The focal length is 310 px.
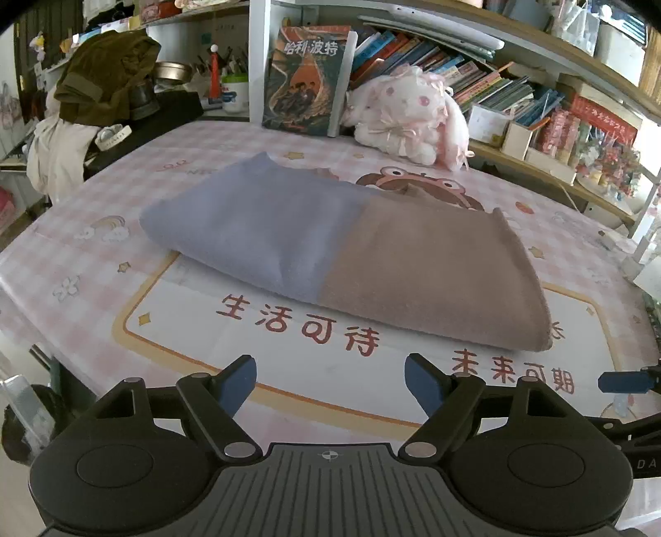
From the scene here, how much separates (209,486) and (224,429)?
2.0 cm

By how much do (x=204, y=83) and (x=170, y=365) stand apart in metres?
0.841

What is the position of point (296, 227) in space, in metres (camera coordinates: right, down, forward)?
(-0.034, -0.056, 0.296)

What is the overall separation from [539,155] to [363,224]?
19.97 inches

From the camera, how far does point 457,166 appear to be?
500mm

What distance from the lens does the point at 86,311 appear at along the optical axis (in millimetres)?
234

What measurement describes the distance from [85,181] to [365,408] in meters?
0.667

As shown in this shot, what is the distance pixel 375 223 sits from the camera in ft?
1.040

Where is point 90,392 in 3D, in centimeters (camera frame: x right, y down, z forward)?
(-20.2, 9.0, 18.8)

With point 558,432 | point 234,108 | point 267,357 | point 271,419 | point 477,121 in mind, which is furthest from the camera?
point 234,108

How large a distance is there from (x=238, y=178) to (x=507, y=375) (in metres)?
0.365

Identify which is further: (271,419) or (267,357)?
(267,357)

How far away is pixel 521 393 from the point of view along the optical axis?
77 mm

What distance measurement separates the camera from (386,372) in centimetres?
22.6

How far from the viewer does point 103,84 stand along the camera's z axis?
446 mm

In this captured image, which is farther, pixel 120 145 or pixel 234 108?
pixel 234 108

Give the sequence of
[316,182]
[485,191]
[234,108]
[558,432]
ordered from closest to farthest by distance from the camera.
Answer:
[558,432] < [316,182] < [485,191] < [234,108]

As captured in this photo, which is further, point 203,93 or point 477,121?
point 203,93

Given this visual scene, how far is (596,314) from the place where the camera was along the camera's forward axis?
0.289 meters

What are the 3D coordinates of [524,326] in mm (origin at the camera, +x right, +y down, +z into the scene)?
(165, 35, 226)

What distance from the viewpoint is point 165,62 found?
0.574 m

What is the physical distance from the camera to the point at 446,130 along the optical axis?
46.3cm

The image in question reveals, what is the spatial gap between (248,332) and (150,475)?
19.9 cm
